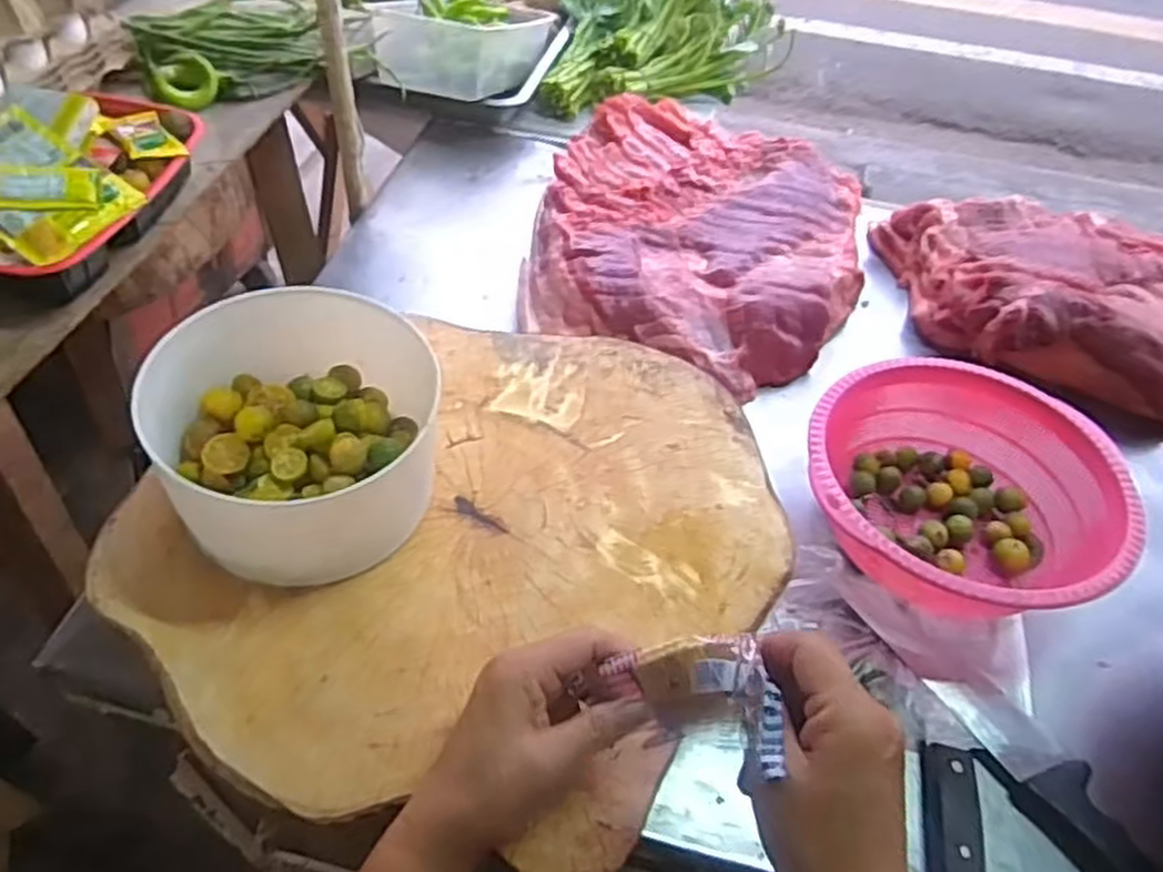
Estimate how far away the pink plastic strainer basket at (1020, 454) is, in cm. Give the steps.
Endpoints: (811, 490), (1138, 490)
Actual size: about 25.8 cm
Size in the image = 1138 - 811 = 327 px
Focal length: about 830 px
Depth = focal length * actual size / size in the image = 830 * 25.8 / 327 = 65.5 cm
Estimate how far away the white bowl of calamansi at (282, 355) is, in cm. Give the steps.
Endpoints: (133, 427), (437, 427)
Actual size: about 19.0 cm
Size in the image = 437 - 133 = 304 px
Depth = focal length * actual size / size in the image = 830 * 19.0 / 304 = 51.9 cm
